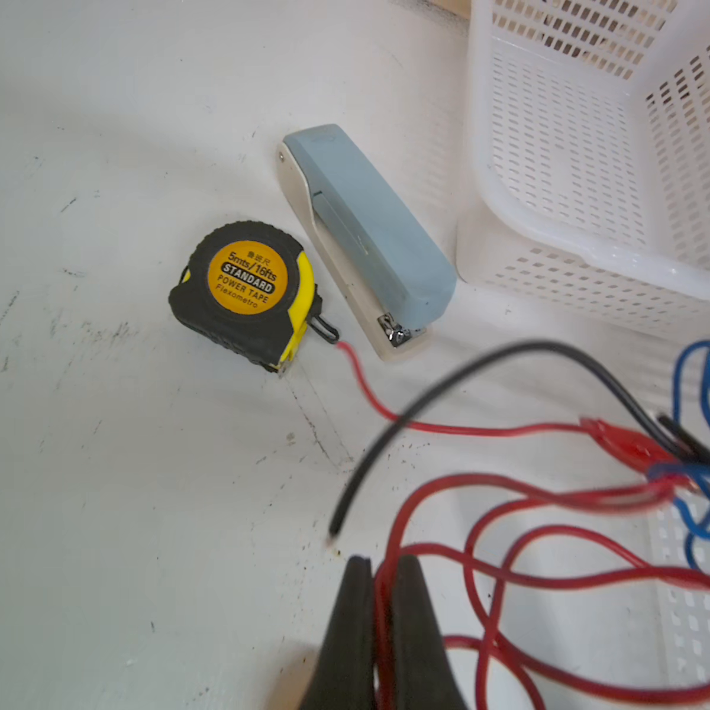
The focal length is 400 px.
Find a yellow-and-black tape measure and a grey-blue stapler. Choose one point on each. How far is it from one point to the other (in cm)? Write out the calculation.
Yellow-and-black tape measure: at (244, 294), depth ≈ 21.1 cm
Grey-blue stapler: at (370, 240), depth ≈ 21.3 cm
Gap across the image ≈ 7.2 cm
Depth gap = 21.3 − 21.1 = 0.2 cm
Total distance = √(gap across the image² + depth gap²) = √(7.2² + 0.2²) = 7.2 cm
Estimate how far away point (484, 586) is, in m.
0.225
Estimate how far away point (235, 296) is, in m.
0.210
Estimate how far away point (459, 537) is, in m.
0.231
